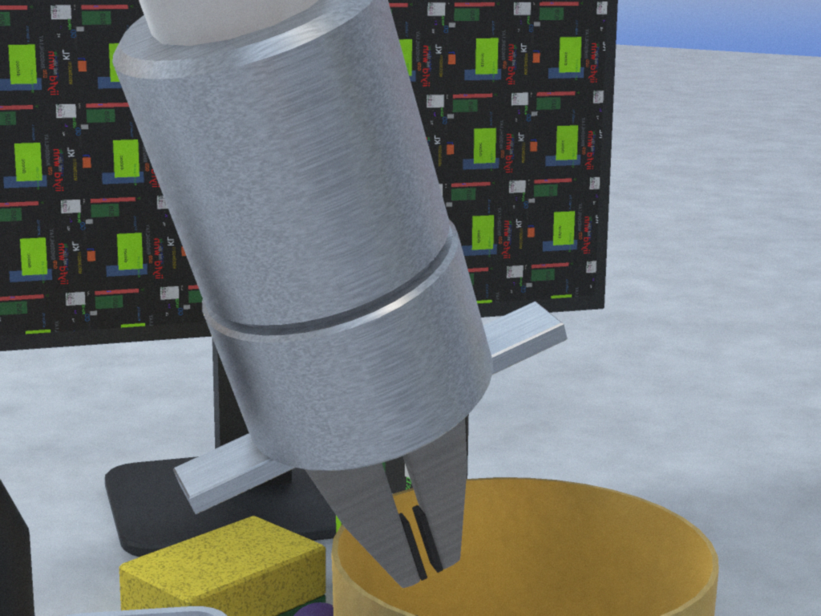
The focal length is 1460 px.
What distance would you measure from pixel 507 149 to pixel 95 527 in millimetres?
414

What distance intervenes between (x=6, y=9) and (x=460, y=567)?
0.475 meters

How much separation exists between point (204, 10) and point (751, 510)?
874 millimetres

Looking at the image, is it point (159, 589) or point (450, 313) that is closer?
point (450, 313)

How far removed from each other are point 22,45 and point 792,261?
1.235 meters

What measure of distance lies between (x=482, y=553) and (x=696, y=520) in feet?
0.935

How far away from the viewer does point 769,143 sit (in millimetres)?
3002

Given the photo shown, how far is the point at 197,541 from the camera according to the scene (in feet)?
3.108

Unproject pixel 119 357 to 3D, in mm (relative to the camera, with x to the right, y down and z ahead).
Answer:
(-296, 50, 1488)

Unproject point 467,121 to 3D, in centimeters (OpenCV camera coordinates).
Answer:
(4.3, -13.9, 109.0)

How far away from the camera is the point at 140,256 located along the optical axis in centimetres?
104.4

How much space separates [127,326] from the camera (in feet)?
3.456

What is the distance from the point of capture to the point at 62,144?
1.009 metres

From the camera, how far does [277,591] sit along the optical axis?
3.012 ft

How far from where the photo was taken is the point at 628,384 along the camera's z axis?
1.415 m

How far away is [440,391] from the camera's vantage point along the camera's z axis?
14.52 inches

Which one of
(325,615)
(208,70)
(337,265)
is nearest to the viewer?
(208,70)

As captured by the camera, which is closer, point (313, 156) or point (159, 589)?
point (313, 156)

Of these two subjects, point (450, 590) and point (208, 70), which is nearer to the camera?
point (208, 70)

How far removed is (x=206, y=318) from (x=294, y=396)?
0.107 feet

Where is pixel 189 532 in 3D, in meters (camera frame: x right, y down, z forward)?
(-0.157, 0.159, 1.039)

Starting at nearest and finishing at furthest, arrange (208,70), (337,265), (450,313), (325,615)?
1. (208,70)
2. (337,265)
3. (450,313)
4. (325,615)

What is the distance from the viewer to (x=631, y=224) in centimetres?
217.5
